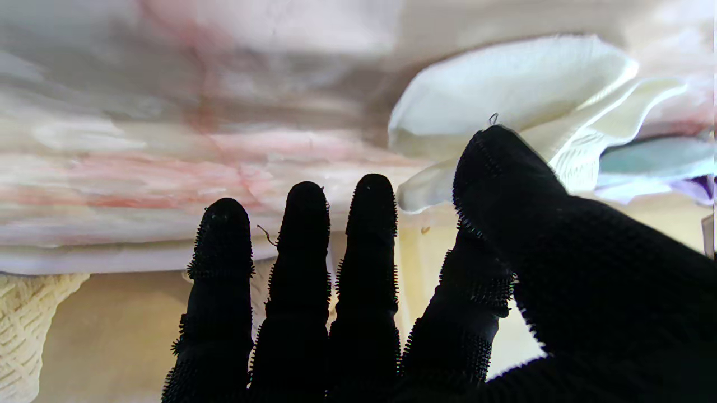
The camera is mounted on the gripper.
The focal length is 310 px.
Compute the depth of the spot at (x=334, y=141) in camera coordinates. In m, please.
I'd say 0.146 meters.
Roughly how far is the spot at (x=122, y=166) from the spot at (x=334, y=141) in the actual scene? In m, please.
0.112 meters or so.
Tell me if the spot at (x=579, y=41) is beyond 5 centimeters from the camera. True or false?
true
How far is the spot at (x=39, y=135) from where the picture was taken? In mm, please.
Somewhere near 119 millimeters.
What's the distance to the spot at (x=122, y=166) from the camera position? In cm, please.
It's roughly 15.8 centimeters from the lens.
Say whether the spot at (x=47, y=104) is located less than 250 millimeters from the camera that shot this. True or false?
true
